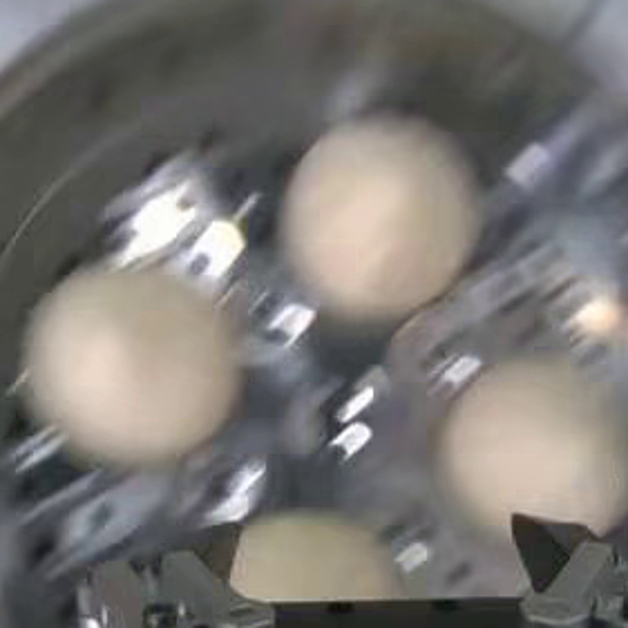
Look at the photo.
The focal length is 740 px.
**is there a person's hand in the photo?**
no, there isn't

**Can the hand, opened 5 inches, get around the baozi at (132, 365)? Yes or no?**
yes

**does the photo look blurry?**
yes, most of the scene is blurred.

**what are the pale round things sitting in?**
they're sitting in a round, shiny metal-looking container.

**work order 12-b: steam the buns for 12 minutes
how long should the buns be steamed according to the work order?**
12 minutes

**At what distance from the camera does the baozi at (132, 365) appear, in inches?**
9.9 inches

